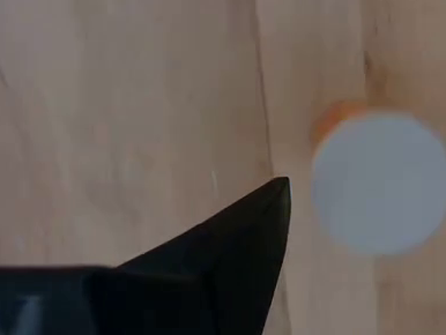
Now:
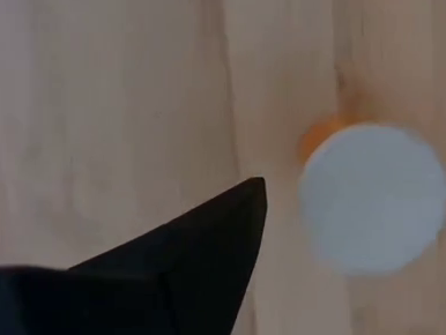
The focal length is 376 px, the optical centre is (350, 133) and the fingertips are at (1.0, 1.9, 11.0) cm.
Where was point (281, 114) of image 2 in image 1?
[309, 96]
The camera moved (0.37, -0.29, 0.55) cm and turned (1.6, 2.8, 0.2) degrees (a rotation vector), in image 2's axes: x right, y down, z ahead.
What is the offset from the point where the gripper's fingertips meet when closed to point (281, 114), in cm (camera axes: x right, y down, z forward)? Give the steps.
Same point in image 1: (309, 96)
Lens distortion: small
With the camera's turn undone = (309, 96) rotated by (-1.6, -2.8, -0.2) degrees = (290, 107)
Disparity in x = 290 - 281 = 9 px, too small to triangulate
Estimated depth ≈ 16.9 cm
Right of the camera = (x - centre x) * depth / focal length = (281 - 350) * 16.9 / 376 = -3.1 cm
Down from the camera = (y - centre y) * depth / focal length = (114 - 133) * 16.9 / 376 = -0.9 cm
Offset = (right, down, depth) - fingertips = (-3.1, -0.9, 16.9) - (1.0, 1.9, 11.0) = (-4.1, -2.8, 5.9) cm
Between the fingers? no
